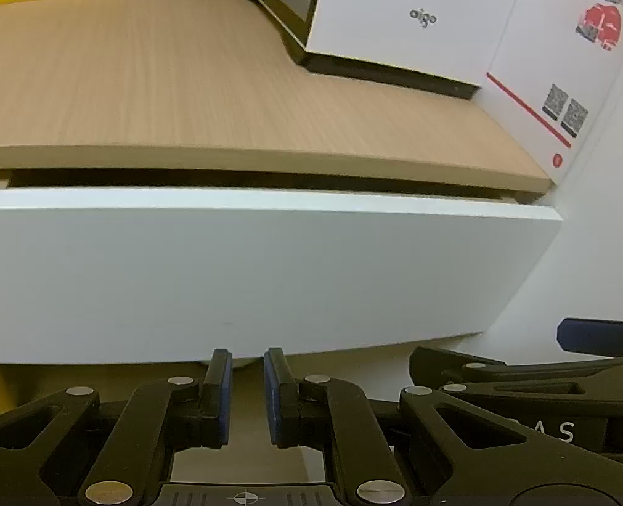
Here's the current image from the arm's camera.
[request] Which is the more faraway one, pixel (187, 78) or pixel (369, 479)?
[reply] pixel (187, 78)
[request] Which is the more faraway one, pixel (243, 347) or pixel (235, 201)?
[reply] pixel (243, 347)
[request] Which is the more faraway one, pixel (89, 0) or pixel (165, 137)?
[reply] pixel (89, 0)
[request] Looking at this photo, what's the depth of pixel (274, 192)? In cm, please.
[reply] 31.1
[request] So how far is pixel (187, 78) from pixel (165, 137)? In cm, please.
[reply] 9.5
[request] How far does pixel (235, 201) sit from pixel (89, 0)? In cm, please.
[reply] 41.9
